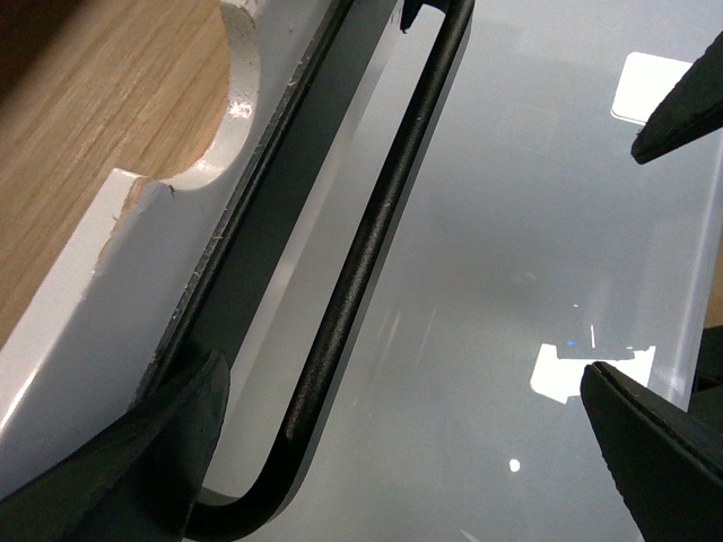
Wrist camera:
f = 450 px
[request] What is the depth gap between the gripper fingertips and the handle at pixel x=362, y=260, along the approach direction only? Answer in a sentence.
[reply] In the gripper's forward direction, the gap from the tips to the handle at pixel x=362, y=260 measures 1.2 cm.
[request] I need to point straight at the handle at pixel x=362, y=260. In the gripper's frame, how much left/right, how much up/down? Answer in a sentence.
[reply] The in-plane displacement from the gripper axis to the handle at pixel x=362, y=260 amounts to 0.9 cm to the left and 2.2 cm up.
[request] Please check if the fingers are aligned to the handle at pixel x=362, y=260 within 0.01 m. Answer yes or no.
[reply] No.
